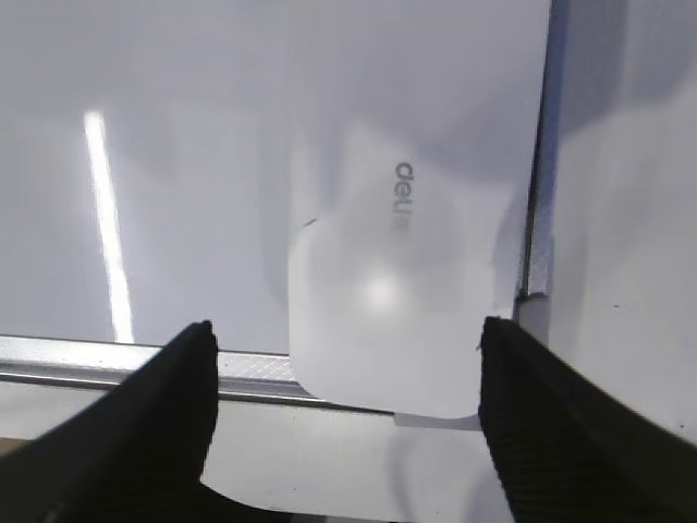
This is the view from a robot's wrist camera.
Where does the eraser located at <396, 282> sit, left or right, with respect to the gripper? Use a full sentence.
The eraser located at <396, 282> is positioned to the gripper's right.

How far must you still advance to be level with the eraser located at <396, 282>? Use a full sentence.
Depth-wise, along the approach, the eraser located at <396, 282> lies in front of the fingers by 2.8 centimetres.

